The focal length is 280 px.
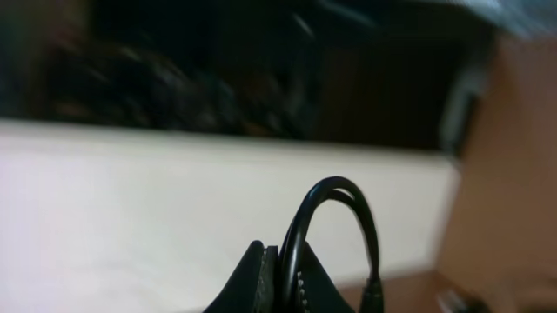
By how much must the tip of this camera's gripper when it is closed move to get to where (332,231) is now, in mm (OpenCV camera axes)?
(137, 161, 638)

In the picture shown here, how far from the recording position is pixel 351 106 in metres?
0.74

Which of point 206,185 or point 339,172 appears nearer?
point 206,185

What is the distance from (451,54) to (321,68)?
467 millimetres

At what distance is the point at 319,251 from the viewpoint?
2.405 feet

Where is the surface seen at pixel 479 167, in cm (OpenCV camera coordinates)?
(61.1, 3.2, 85.8)

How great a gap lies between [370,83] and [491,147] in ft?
1.40

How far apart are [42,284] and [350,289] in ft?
2.26

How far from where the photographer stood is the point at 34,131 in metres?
0.42

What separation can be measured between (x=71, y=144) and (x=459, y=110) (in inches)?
40.48

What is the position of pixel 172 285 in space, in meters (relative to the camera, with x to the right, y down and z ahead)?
(-0.216, 0.258, 0.563)

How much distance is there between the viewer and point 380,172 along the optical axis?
758 millimetres

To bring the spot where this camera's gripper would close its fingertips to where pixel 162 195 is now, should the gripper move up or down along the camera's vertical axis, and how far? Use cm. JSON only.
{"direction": "down", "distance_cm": 3.5}

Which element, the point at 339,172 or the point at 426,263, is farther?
the point at 426,263

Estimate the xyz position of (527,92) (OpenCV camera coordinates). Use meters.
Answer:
(0.663, -0.173, 0.750)

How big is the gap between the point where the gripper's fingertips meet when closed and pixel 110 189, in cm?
46.1

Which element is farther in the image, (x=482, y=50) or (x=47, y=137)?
(x=482, y=50)

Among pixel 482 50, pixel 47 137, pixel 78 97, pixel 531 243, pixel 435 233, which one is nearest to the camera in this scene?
pixel 47 137

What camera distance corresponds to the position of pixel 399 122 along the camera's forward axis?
0.83 m

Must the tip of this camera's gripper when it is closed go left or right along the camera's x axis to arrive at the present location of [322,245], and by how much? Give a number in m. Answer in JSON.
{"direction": "right", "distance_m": 0.109}

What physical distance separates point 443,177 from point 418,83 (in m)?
0.32

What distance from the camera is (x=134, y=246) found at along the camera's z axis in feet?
1.66

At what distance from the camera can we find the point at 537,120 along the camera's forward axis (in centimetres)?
73.2

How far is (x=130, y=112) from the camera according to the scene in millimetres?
516

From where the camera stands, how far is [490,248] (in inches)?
32.52

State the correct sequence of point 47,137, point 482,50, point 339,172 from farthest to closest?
point 482,50 → point 339,172 → point 47,137

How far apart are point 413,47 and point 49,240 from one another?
0.92m
